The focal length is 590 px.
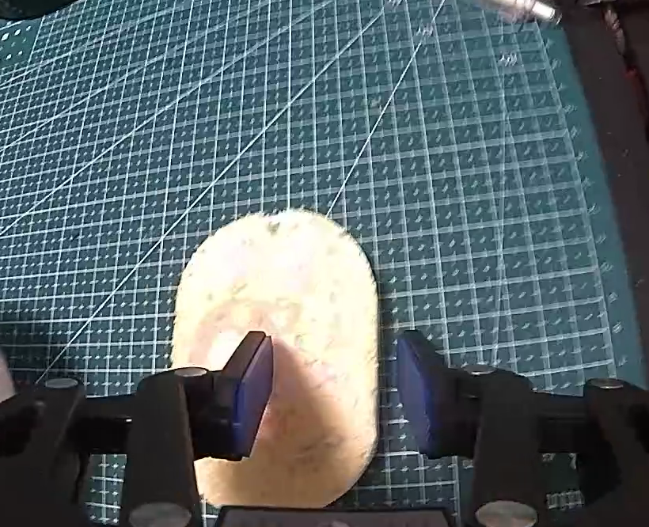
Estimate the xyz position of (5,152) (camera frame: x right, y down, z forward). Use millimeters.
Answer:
(-160, -52, 259)

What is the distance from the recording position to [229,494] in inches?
6.16

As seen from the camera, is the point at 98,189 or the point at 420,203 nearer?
the point at 420,203

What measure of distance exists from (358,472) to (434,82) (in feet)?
0.460

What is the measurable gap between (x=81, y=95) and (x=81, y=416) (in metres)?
0.215

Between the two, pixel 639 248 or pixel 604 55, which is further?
pixel 604 55

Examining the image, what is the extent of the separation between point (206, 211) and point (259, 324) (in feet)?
0.192

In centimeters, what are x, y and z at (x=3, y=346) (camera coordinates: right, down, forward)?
(-13.5, 3.8, 22.1)

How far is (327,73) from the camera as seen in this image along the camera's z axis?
224 millimetres

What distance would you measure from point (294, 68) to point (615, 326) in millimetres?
156

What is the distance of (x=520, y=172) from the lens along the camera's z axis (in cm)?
19.0

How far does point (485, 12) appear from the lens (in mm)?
215

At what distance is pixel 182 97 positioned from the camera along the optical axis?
0.785 feet

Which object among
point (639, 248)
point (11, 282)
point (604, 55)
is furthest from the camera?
point (11, 282)

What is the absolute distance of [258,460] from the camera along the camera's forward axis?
162 mm

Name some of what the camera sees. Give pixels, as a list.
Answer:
- pale sponge [283,337]

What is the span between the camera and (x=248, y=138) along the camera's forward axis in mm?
223

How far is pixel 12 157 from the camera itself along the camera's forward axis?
25.6 centimetres
